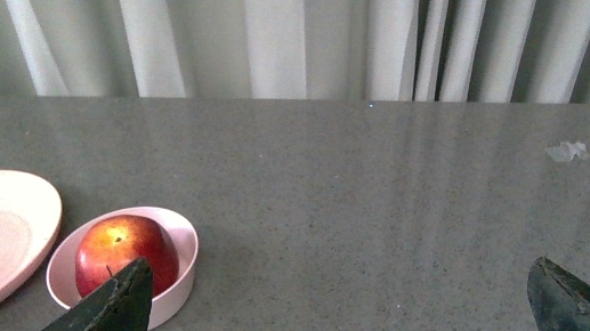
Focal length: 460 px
Operator: Distance between end-effector fingertips and the bowl at (170,303)?
Robot: 29.9 cm, roughly.
